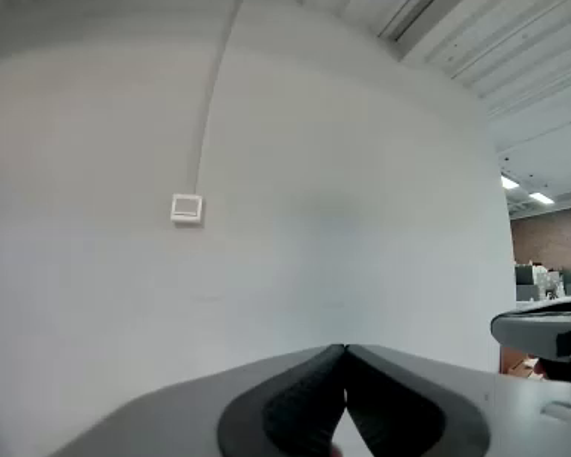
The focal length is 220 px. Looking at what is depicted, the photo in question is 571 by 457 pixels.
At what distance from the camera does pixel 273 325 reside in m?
0.676

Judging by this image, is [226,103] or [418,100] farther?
[418,100]

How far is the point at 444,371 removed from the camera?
6.0 cm

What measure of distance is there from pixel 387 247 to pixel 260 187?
0.534m

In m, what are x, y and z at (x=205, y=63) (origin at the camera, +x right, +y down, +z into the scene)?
(-0.347, -0.646, 0.795)

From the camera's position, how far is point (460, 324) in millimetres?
830

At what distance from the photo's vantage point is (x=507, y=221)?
3.588ft

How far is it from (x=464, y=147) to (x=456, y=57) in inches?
29.98

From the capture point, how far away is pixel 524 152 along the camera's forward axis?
6.147 ft

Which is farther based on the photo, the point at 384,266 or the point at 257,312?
the point at 384,266

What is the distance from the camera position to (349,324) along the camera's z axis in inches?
28.47

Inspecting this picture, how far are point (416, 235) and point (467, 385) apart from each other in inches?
37.71

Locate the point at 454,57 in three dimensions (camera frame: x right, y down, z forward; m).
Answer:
(1.142, -1.317, 1.106)

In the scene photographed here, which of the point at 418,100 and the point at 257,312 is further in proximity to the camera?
the point at 418,100

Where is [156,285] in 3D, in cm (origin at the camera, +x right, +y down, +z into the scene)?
(-38.1, 15.9, 63.1)

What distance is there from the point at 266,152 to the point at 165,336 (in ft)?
2.170

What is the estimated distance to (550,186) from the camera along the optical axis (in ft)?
7.885

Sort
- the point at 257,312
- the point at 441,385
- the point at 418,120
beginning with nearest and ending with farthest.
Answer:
the point at 441,385 < the point at 257,312 < the point at 418,120

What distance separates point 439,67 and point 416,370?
81.37 inches

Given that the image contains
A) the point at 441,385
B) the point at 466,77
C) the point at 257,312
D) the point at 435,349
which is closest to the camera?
the point at 441,385

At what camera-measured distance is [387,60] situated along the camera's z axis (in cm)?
106.2

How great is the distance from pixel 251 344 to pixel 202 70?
39.07 inches

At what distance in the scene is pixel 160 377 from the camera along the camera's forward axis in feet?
1.892
